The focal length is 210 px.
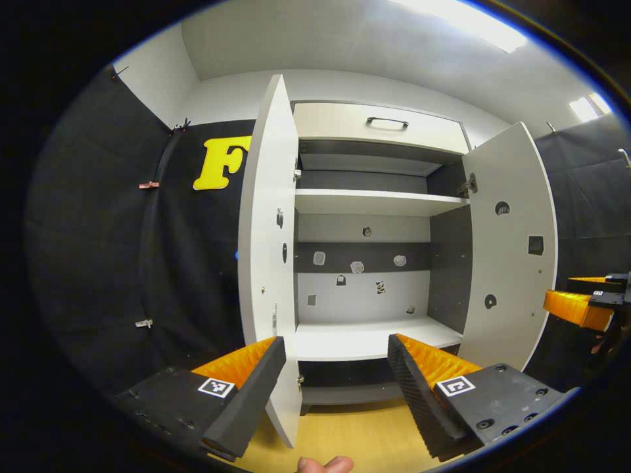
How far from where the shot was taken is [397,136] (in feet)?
1.535

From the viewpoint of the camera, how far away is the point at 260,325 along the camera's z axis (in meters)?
0.223

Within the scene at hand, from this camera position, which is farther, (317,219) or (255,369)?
(317,219)

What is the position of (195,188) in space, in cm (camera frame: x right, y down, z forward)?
(-55.5, -25.0, 83.2)

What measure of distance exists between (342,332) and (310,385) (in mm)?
257

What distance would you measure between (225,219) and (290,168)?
1.787ft

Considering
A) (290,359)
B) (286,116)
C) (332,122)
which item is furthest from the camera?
(332,122)

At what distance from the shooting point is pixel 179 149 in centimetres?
84.5

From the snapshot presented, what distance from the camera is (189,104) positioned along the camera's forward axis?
942 mm

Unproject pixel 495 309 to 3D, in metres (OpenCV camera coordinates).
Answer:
(0.403, 0.189, 0.316)

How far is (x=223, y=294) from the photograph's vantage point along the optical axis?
80.7cm

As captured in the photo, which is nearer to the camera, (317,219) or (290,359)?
(290,359)

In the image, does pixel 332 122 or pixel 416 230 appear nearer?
pixel 332 122

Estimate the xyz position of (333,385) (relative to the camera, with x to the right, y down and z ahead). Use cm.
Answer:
(4.8, 58.0, 55.0)

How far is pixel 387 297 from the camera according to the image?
0.738m

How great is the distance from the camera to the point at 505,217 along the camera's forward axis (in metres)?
0.312

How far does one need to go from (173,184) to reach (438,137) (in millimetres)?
1096

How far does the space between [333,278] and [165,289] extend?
785 millimetres

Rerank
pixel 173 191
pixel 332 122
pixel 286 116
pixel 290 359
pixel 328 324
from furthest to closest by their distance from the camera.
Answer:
pixel 173 191, pixel 328 324, pixel 332 122, pixel 290 359, pixel 286 116

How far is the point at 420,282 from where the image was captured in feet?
2.396

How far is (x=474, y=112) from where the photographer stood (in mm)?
1189

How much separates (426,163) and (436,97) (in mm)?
1405

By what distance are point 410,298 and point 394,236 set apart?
0.287 meters
